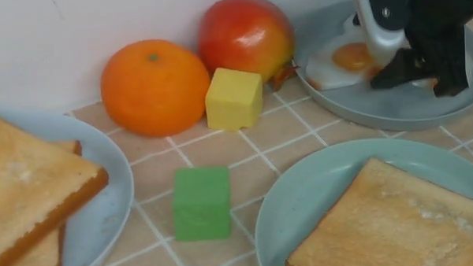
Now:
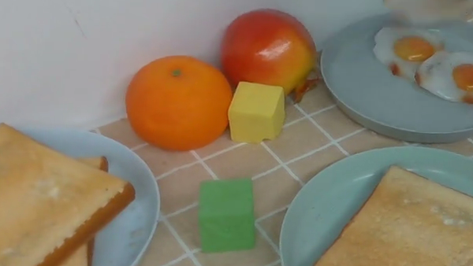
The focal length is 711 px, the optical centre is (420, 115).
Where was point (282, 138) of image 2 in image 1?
[260, 126]
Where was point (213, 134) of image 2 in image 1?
[189, 121]
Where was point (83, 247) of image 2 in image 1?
[54, 232]
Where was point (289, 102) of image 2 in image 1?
[268, 90]
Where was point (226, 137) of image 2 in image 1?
[203, 124]
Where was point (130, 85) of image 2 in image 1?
[106, 68]
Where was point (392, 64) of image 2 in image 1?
hidden
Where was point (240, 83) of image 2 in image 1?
[218, 70]
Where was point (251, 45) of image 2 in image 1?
[228, 31]
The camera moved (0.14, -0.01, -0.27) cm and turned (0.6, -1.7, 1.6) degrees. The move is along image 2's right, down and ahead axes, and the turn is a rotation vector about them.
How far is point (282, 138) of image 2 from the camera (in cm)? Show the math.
Match in image 1: (260, 126)
Lens distortion: small
Corrected for the turn = (260, 126) rotated by (-0.6, 1.7, -1.6) degrees = (282, 138)
Disparity in x = 282 - 282 = 0 px, too small to triangulate
Depth ≈ 58.5 cm
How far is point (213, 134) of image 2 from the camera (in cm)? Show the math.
Match in image 1: (189, 121)
Lens distortion: small
Corrected for the turn = (189, 121) rotated by (-0.6, 1.7, -1.6) degrees = (212, 134)
Disparity in x = 212 - 213 = -1 px, too small to triangulate
Depth ≈ 56.1 cm
